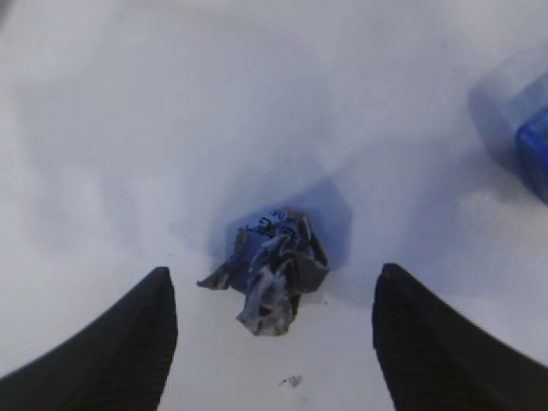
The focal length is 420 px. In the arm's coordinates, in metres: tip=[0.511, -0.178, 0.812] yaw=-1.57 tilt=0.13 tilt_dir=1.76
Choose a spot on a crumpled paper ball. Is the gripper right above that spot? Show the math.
Crumpled paper ball: at (272, 270)
Where the gripper would land: (271, 277)
Gap right in the picture ≈ 0.001 m
Gap up in the picture ≈ 0.007 m
Picture right, in the arm's axes = (cos(yaw), sin(yaw)) = (cos(-1.57), sin(-1.57)) = (0.001, -1.000)
Picture up, in the arm's axes = (-sin(yaw), cos(yaw)) = (1.000, 0.001)
Move = gap right × picture right + gap up × picture up = 0.001 × (0.001, -1.000) + 0.007 × (1.000, 0.001) = (0.007, -0.001) m
Goal = tip + move = (0.511, -0.178) + (0.007, -0.001) = (0.518, -0.179) m
Length of the move = √(0.007² + (-0.001)²) = 0.007 m
Lined up (within 0.02 m)? 0.007 < 0.02, so yes
